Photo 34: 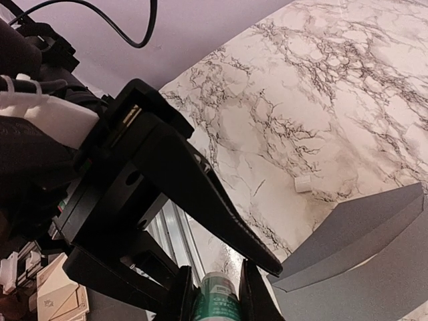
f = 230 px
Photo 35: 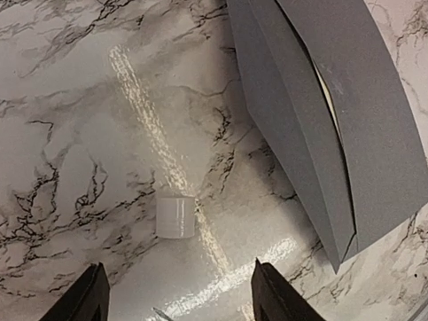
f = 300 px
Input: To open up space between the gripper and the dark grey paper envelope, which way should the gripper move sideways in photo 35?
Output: Left.
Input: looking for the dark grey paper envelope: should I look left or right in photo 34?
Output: Right.
